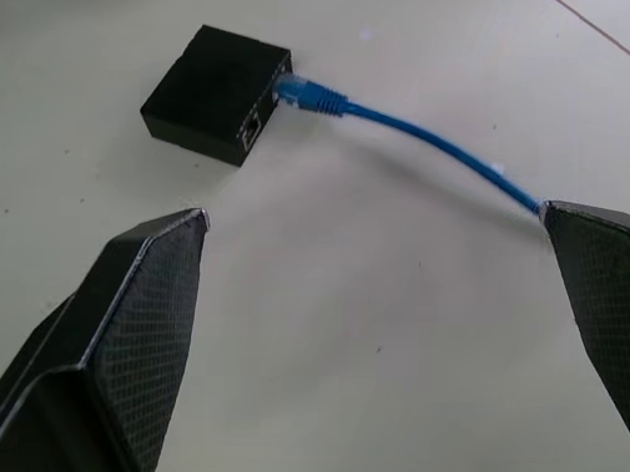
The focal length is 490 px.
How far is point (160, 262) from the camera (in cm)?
7.6
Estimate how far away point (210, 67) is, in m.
0.210
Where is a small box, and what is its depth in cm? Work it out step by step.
Location: (210, 106)
Opposite edges: (189, 148), (240, 36)
Size in the image = sqrt((240 - 189)^2 + (148 - 36)^2) = 123 px
Physical size: about 5.5 cm
Depth = focal length * physical size / size in the image = 490 * 5.5 / 123 = 21.9 cm
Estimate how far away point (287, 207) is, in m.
0.199
